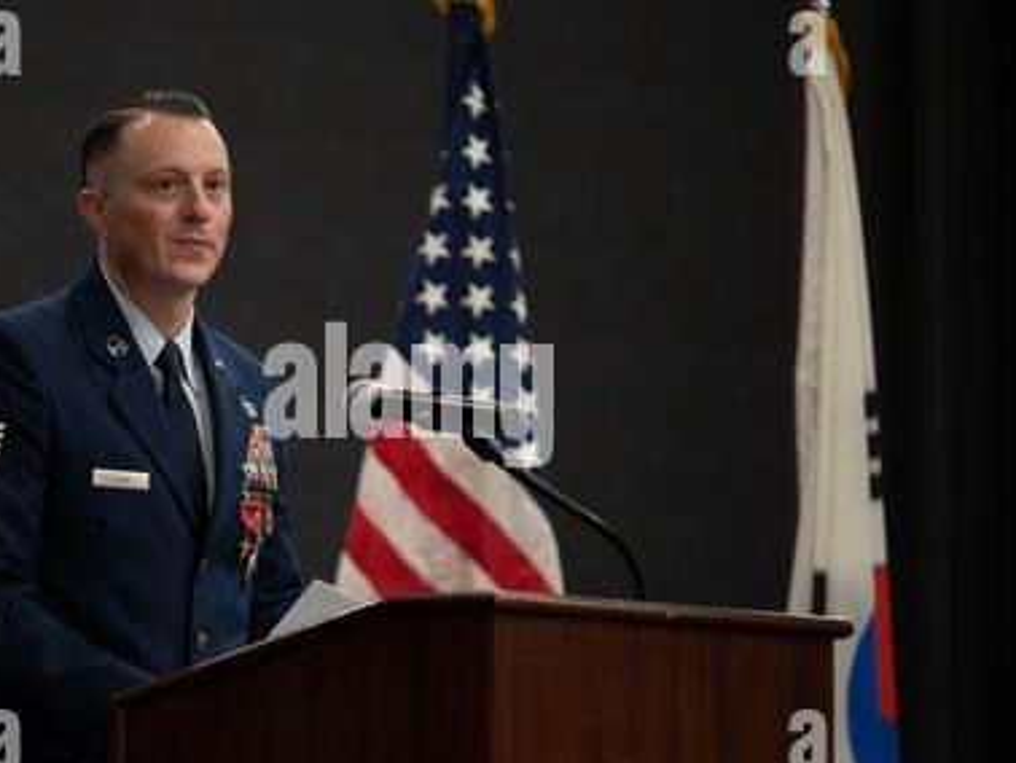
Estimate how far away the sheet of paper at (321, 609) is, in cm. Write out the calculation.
Opposite edges: (266, 638), (363, 600)
Real size parallel to the image plane ~ 13.2 cm
Size in pixels = sqrt((363 - 266)**2 + (638 - 600)**2) = 104 px
Focal length ~ 4000 px
Depth = focal length * real size / size in pixels = 4000 * 13.2 / 104 = 507.7 cm
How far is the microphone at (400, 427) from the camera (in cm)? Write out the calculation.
Opposite edges: (348, 409), (492, 409)
Real size parallel to the image plane ~ 18.7 cm
Size in pixels = 492 - 348 = 144 px
Depth = focal length * real size / size in pixels = 4000 * 18.7 / 144 = 519.4 cm
